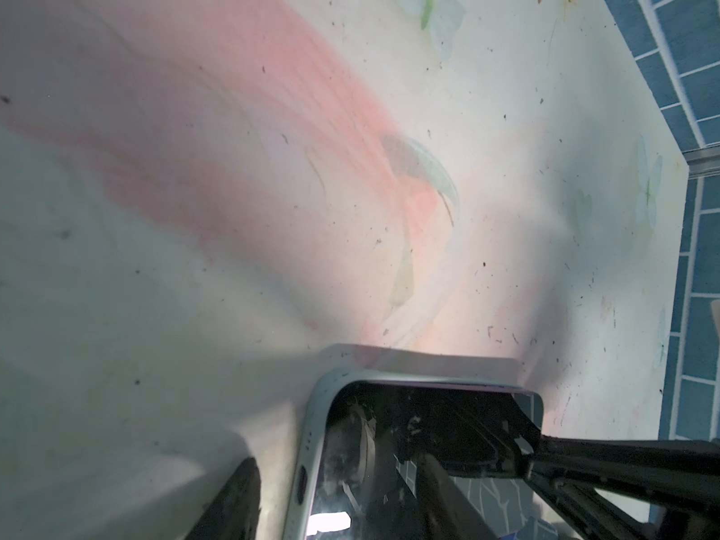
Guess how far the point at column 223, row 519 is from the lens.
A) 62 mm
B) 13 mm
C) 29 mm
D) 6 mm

A

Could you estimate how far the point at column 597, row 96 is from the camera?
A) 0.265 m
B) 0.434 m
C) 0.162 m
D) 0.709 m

A

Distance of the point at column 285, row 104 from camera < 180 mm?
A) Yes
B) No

A

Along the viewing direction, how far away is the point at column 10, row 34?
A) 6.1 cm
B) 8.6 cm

A

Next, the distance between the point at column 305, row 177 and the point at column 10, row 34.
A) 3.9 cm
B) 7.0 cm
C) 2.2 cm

B

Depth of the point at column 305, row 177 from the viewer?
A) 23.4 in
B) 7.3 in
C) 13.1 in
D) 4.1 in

D

